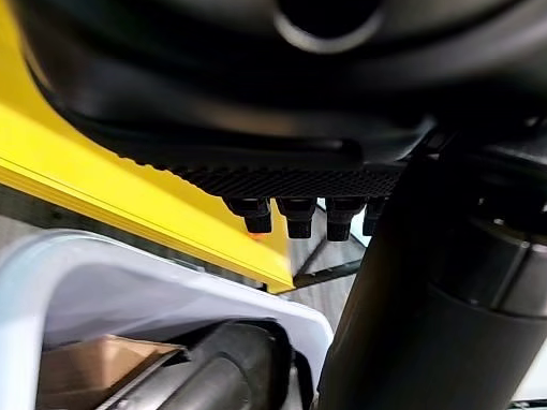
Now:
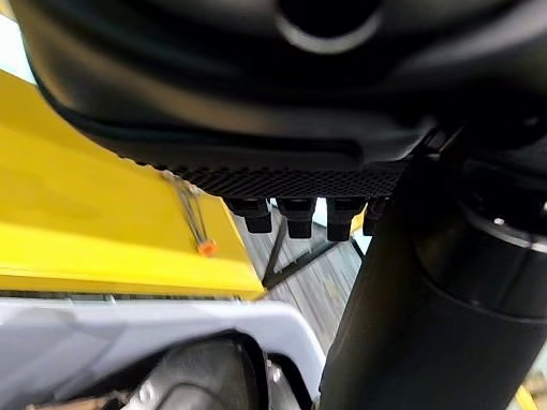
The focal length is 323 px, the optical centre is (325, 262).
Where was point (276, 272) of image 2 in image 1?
[308, 273]
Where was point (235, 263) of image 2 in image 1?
[276, 255]
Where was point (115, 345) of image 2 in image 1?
[182, 304]
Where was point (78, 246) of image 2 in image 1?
[155, 199]
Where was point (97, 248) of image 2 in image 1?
[168, 205]
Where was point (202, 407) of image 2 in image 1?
[233, 380]
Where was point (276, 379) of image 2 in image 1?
[289, 376]
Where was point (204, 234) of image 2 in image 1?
hidden
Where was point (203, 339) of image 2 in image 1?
[247, 321]
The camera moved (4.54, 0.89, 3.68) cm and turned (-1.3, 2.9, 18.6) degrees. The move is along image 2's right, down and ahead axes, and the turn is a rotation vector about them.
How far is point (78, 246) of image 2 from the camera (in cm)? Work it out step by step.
Same point in image 1: (155, 199)
Lens distortion: small
Without the rotation = (155, 199) rotated by (1.3, -2.9, -18.6) degrees = (120, 252)
Shift in x = 120 − 78 = 42 px
Pixels from centre = 120 − 325 = -205 px
Depth = (focal length × move right − pixels from centre × move ahead) / shift = (323 × 4.54 − (-205) × 3.68) / 42 = (1466.42 − (-754.4)) / 42 = 2220.82 / 42 = 52.9 cm
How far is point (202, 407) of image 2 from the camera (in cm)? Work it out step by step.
Same point in image 1: (233, 380)
Lens distortion: small
Without the rotation = (233, 380) rotated by (1.3, -2.9, -18.6) degrees = (258, 399)
Shift in x = 258 − 202 = 56 px
Pixels from centre = 258 − 325 = -67 px
Depth = (focal length × move right − pixels from centre × move ahead) / shift = (323 × 4.54 − (-67) × 3.68) / 56 = (1466.42 − (-246.56)) / 56 = 1712.98 / 56 = 30.6 cm
